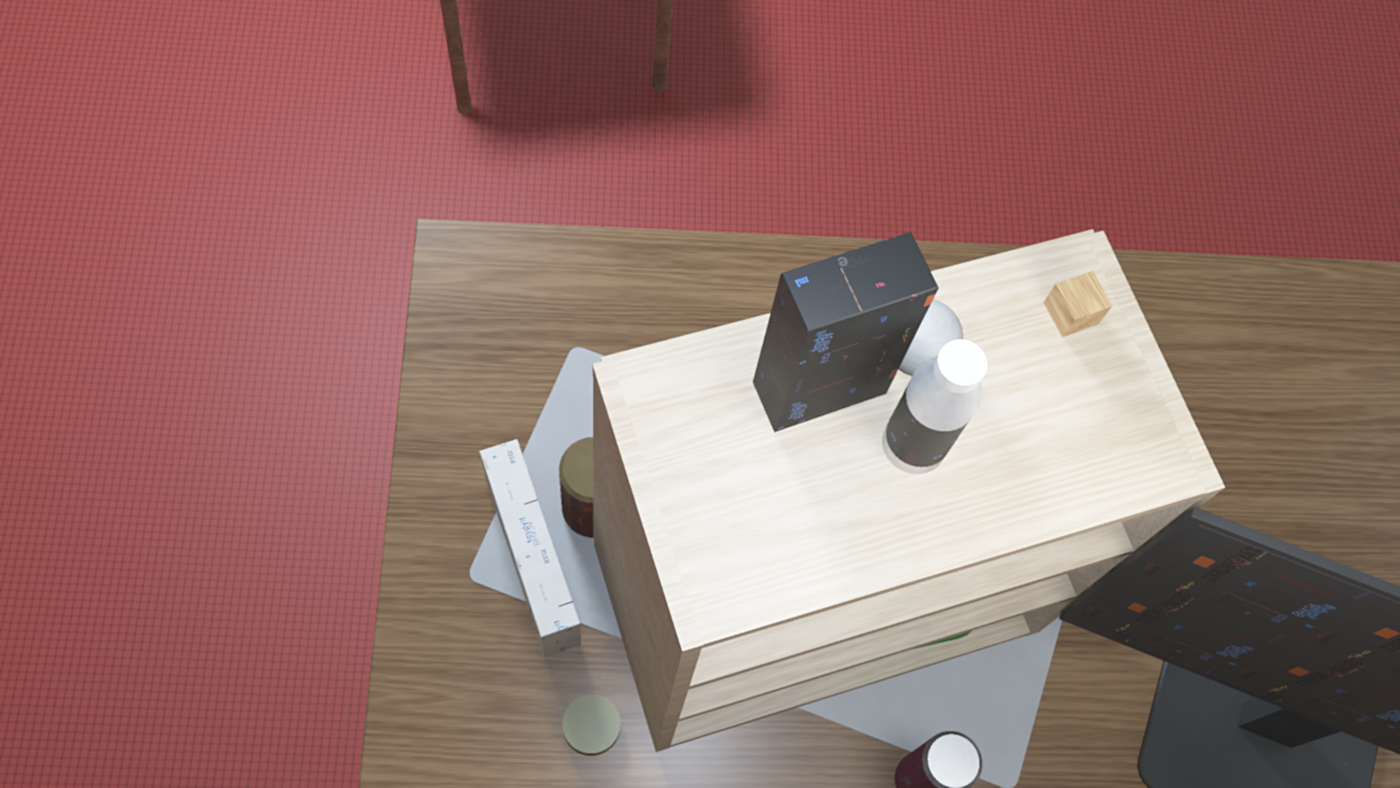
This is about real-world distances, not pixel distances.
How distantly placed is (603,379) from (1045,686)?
646 mm

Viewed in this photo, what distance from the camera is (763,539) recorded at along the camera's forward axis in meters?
0.956

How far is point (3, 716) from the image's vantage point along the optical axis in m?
2.209

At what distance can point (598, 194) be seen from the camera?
2.643 m

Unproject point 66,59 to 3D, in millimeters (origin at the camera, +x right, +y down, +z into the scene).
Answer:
(-1209, -638, 2677)

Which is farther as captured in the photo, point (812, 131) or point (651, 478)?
point (812, 131)

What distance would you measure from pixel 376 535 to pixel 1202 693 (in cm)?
142.7

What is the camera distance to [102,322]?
2476mm

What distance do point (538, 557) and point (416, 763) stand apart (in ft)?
0.744

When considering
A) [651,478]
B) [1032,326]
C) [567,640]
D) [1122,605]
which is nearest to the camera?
[651,478]

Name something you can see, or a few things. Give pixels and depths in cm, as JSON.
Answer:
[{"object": "box", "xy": [531, 548], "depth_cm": 131.6}, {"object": "cap", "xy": [591, 725], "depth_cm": 132.7}]

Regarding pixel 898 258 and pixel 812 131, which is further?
pixel 812 131

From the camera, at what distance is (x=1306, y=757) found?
137.1 centimetres

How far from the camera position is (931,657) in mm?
1379

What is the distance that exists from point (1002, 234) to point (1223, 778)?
58.17 inches

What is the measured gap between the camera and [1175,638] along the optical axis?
47.49 inches

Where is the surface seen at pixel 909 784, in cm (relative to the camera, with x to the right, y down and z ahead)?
(19.2, 35.8, 128.5)

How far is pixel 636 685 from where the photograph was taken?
1.354 metres
